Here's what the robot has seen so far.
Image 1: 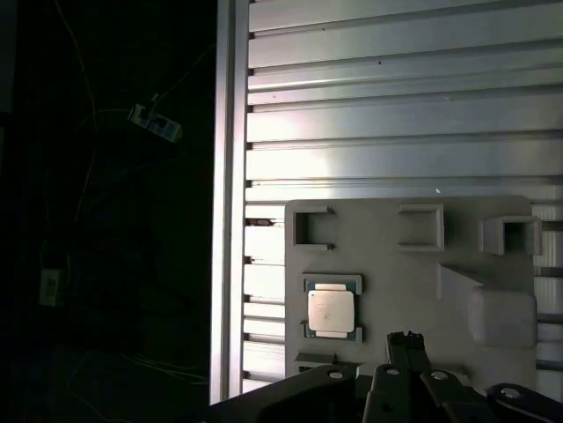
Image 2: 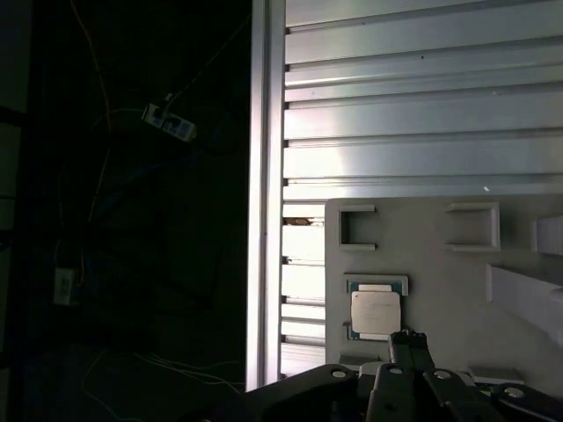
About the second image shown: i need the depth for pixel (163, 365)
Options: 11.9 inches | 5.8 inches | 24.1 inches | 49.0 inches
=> 49.0 inches
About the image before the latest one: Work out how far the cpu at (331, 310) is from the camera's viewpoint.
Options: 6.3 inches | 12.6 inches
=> 12.6 inches
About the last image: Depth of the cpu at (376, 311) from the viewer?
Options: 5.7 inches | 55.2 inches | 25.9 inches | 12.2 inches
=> 12.2 inches
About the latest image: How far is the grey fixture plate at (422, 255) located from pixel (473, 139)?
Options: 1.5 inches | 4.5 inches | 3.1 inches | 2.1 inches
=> 4.5 inches
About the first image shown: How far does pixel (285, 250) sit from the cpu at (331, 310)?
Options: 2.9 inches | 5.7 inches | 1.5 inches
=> 2.9 inches
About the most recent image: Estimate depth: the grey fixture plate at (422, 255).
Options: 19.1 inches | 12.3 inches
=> 12.3 inches
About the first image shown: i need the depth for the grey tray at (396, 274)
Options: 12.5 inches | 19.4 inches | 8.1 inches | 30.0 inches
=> 12.5 inches
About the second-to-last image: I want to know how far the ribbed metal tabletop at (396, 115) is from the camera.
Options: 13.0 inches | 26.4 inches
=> 13.0 inches
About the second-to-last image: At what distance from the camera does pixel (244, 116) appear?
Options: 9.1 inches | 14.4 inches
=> 14.4 inches
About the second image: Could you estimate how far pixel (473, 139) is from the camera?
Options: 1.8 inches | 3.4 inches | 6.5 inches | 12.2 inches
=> 12.2 inches
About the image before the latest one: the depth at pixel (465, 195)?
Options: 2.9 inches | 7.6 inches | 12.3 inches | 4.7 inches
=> 12.3 inches
